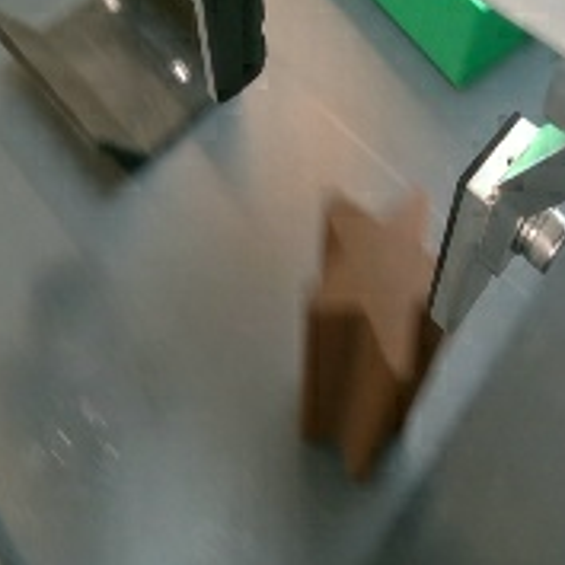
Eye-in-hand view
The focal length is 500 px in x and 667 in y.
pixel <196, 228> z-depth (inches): 11.4
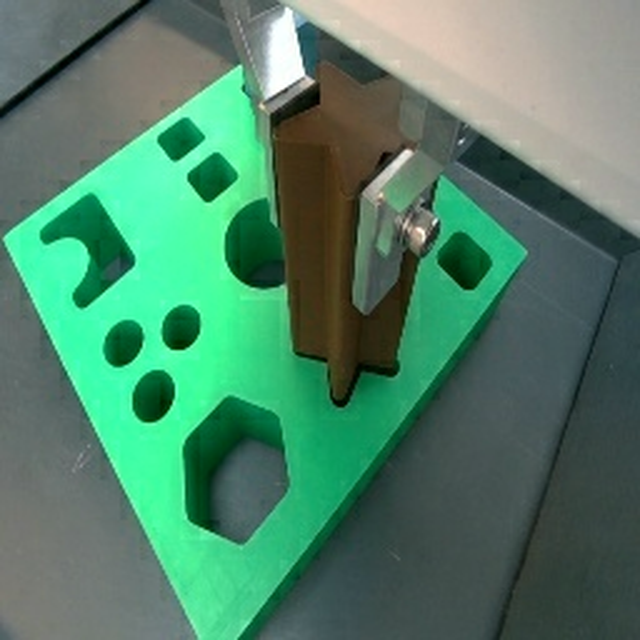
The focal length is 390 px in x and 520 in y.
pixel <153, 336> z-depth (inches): 8.4
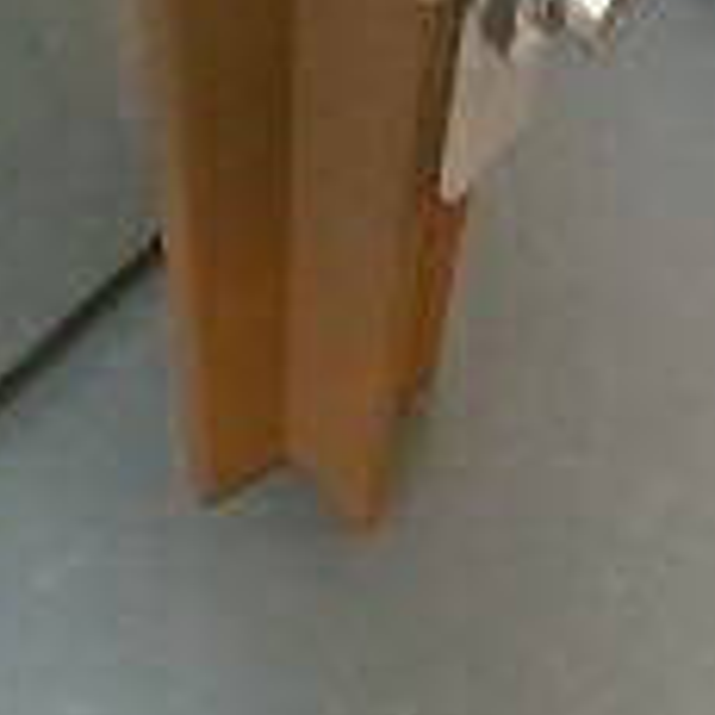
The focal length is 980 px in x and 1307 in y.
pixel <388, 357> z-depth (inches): 6.1
